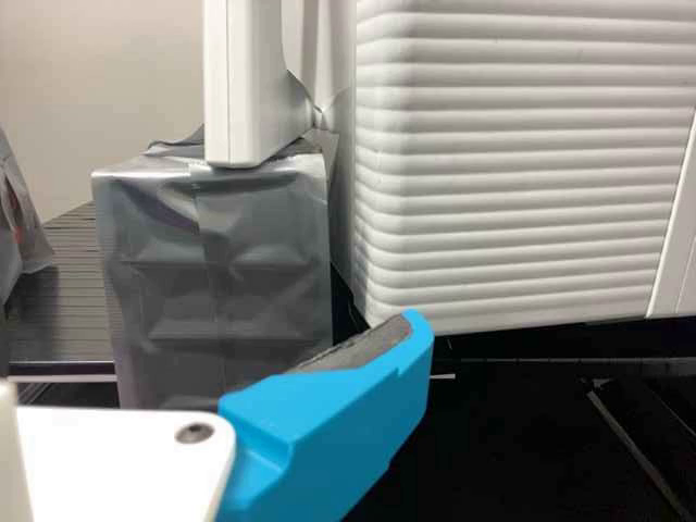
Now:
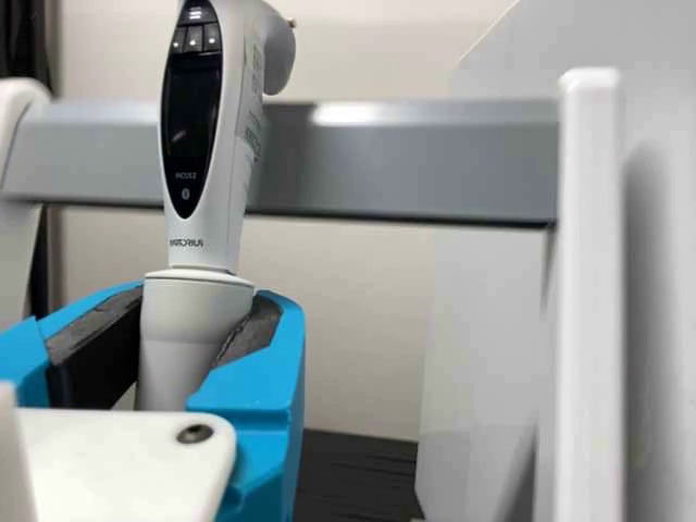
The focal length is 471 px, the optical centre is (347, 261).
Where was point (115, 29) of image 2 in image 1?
out of view
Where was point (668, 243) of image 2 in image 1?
out of view
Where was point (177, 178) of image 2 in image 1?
out of view
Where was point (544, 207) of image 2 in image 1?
out of view
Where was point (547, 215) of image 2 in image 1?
out of view
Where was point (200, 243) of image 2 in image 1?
out of view
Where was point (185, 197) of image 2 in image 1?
moved
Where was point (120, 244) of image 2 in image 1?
out of view
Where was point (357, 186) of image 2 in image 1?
out of view
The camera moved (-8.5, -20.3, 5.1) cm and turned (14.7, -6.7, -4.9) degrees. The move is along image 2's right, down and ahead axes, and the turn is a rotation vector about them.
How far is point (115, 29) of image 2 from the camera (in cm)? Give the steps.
Same point in image 1: out of view, so can't triangulate
Depth by eye ≈ 93.8 cm
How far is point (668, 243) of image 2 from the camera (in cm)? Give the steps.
Same point in image 1: out of view, so can't triangulate
Depth by eye ≈ 18.5 cm
